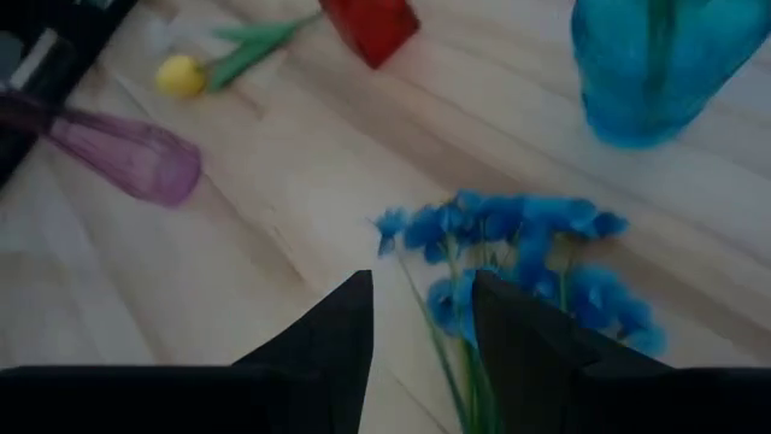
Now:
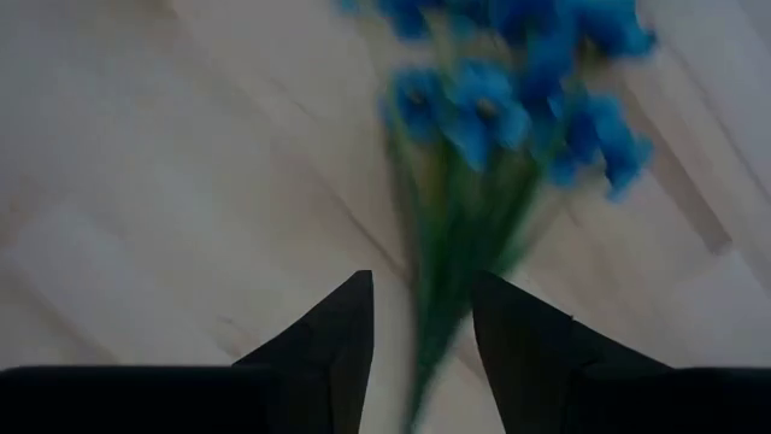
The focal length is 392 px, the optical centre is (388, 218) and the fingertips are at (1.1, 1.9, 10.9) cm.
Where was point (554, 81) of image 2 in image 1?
[540, 266]
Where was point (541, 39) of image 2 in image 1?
[526, 239]
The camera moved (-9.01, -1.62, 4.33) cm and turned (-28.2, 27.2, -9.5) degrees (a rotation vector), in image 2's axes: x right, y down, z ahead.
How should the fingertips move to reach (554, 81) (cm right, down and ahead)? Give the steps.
Match in image 1: (540, 266)
Lens distortion: small
Corrected for the turn = (540, 266) rotated by (28.2, -27.2, 9.5) degrees = (353, 75)
Parallax in x = 353 - 554 = -201 px
Pixels from centre = 353 - 388 = -35 px
Depth = (focal length × move right - pixels from centre × move ahead) / parallax = (392 × (-9.01) - (-35) × 4.33) / (-201) = (-3531.92 - (-151.55)) / (-201) = -3380.37 / (-201) = 16.8 cm
Right of the camera = (x - centre x) × depth / focal length = (554 - 388) × 16.8 / 392 = 7.1 cm
Down from the camera = (y - centre y) × depth / focal length = (81 - 218) × 16.8 / 392 = -5.9 cm
Offset = (right, down, depth) - fingertips = (7.1, -5.9, 16.8) - (1.1, 1.9, 10.9) = (6.0, -7.8, 5.9) cm
Between the fingers? no
